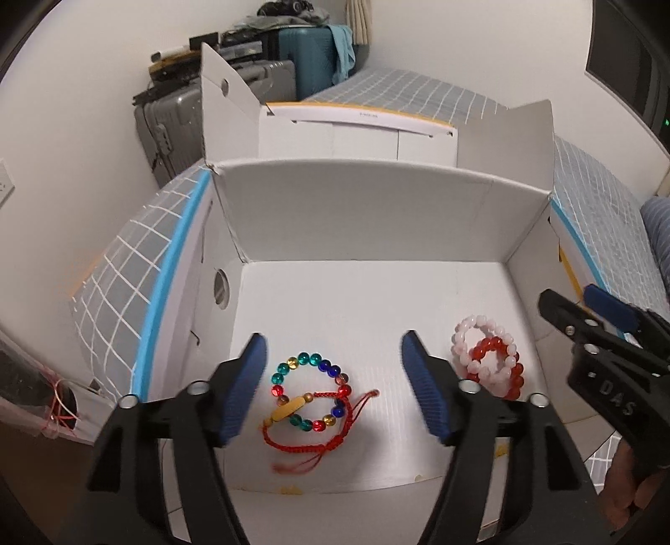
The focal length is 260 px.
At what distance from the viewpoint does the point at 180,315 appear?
0.122 m

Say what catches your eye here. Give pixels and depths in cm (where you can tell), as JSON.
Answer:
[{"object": "red cord bracelet", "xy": [312, 445]}, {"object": "multicoloured bead bracelet", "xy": [344, 390]}, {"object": "white cardboard box", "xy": [377, 218], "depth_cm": 22.0}]

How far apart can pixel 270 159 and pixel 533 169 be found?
283 millimetres

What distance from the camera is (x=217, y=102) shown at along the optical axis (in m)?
0.166

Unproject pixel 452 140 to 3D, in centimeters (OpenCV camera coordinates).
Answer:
(21.0, -23.9, 37.5)

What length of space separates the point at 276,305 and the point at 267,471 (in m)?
0.149

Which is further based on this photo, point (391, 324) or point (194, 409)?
point (391, 324)

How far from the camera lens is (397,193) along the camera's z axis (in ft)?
0.647

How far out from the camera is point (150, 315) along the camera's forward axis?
0.327 ft

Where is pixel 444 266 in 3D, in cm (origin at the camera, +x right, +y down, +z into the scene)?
(12.6, -1.0, 27.1)

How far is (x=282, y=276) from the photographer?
25.3cm

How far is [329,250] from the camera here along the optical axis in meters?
0.253

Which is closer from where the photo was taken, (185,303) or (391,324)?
(185,303)

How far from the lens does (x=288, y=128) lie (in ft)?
1.143

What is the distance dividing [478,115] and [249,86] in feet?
2.403

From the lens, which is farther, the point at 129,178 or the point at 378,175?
the point at 129,178

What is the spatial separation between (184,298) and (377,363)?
0.522 ft

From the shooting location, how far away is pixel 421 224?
227 millimetres
